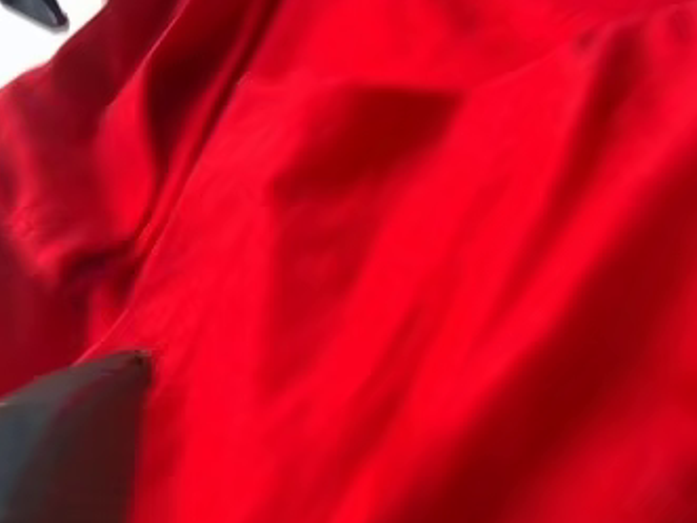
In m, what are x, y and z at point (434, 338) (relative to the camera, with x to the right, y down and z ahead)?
(0.011, 0.010, 0.109)

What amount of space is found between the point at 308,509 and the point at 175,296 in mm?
57

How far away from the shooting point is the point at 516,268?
102mm

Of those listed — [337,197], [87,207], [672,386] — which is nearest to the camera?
[672,386]

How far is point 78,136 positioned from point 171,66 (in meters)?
0.03

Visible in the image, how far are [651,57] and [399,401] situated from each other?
0.05m

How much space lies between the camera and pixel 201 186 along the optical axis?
0.539 ft

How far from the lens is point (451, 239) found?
0.12 metres

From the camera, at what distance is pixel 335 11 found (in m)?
0.18

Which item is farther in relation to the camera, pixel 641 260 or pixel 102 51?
pixel 102 51

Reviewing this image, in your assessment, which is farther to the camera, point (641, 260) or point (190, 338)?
point (190, 338)

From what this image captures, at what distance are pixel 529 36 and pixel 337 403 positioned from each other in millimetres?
70

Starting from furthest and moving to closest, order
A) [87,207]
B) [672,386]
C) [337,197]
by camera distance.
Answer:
1. [87,207]
2. [337,197]
3. [672,386]

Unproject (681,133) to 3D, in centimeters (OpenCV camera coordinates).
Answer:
(3.6, -1.4, 9.1)

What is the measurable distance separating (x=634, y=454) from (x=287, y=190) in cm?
7.1

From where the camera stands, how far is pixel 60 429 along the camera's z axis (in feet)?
0.24

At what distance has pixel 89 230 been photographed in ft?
0.60

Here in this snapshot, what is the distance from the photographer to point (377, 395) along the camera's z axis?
4.38 inches

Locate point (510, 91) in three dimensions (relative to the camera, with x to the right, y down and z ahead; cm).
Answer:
(2.4, -2.5, 12.5)

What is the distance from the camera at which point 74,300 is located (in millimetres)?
183

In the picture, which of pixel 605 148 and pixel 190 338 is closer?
pixel 605 148

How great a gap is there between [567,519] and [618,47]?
0.197ft

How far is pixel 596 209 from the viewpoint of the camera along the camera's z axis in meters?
0.10
